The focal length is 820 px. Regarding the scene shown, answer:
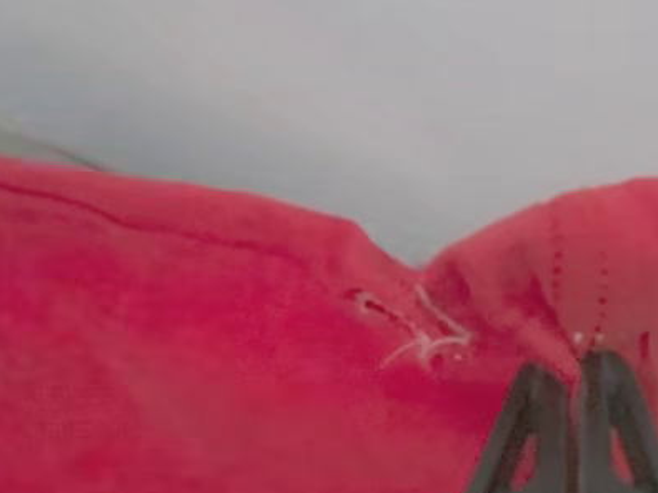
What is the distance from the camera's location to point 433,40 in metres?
0.433

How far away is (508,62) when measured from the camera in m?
0.414

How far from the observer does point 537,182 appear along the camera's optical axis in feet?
1.512

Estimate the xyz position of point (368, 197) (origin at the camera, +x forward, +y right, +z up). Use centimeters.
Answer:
(55.3, 2.7, 3.3)

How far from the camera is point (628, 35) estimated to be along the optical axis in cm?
36.4

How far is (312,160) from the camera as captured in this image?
1.827 ft

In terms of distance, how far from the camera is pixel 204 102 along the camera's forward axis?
0.578 meters

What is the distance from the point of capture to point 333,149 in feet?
1.765

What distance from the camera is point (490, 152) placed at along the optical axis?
1.530ft

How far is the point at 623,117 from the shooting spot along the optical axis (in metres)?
0.398

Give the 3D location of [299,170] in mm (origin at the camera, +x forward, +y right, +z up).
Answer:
(573, -18, 51)
